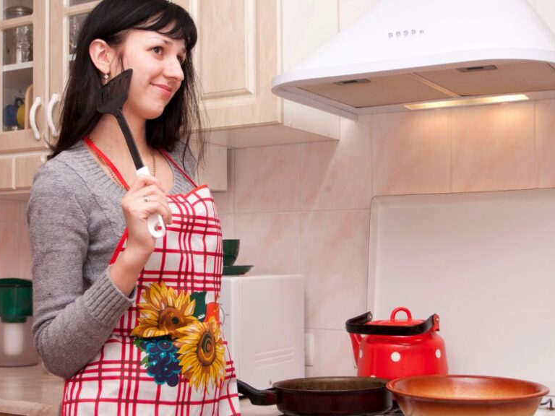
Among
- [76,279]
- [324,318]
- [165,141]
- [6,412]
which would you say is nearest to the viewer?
[76,279]

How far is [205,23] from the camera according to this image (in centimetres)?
184

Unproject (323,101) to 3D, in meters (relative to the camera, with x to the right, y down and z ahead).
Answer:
(0.10, -0.23, 1.79)

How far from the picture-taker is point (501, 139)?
1824 millimetres

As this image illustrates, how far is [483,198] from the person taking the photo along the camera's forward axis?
181 centimetres

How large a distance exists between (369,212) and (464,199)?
0.82ft

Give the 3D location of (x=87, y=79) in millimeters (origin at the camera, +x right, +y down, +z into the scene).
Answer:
(-305, -207, 1303)

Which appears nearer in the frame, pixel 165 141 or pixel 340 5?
pixel 165 141

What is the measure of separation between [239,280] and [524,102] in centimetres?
74

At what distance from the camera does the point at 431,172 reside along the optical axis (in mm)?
1903

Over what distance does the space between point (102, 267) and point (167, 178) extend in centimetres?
22

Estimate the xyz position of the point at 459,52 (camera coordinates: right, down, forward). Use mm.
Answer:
(313, -268, 1402)

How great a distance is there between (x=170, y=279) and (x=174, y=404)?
19 centimetres

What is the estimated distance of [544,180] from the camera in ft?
5.81

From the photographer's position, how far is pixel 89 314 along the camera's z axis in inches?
45.1

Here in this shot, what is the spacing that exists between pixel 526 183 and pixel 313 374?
2.30ft

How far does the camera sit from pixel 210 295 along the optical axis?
131cm

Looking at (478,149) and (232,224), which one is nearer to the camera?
(478,149)

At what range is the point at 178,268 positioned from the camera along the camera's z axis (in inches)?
49.8

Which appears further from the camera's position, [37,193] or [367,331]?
[367,331]

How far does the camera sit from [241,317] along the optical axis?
1798 millimetres

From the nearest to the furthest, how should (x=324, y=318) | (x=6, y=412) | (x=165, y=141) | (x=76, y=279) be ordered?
1. (x=76, y=279)
2. (x=165, y=141)
3. (x=6, y=412)
4. (x=324, y=318)

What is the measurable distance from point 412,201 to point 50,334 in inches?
38.7
